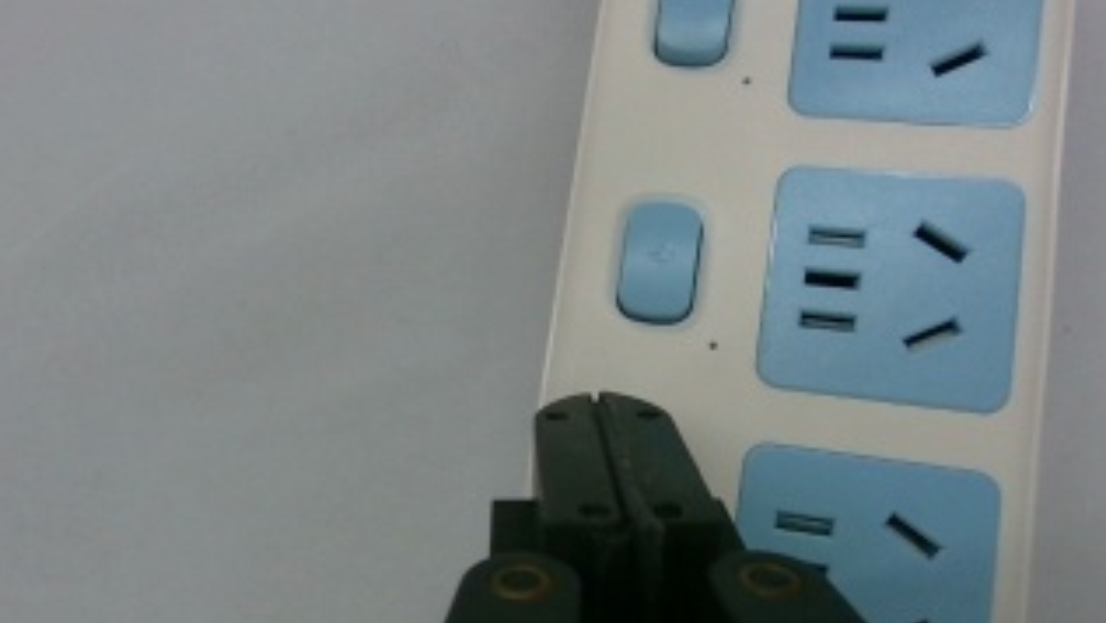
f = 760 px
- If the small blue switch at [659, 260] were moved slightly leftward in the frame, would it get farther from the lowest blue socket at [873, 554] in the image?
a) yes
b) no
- a) yes
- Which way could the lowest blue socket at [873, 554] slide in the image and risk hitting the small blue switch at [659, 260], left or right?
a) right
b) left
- b) left
